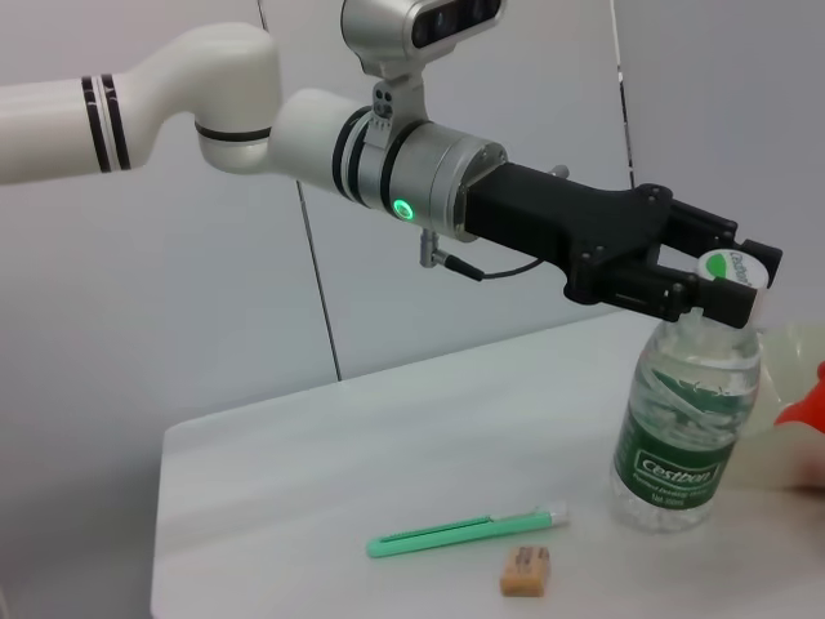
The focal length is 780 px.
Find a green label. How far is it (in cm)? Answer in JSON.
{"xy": [672, 477], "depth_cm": 43.2}
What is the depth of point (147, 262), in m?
0.82
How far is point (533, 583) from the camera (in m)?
0.41
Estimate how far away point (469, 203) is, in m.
0.42
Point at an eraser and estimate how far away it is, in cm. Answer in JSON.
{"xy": [525, 573], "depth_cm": 41.9}
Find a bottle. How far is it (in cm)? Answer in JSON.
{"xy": [694, 386], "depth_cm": 40.3}
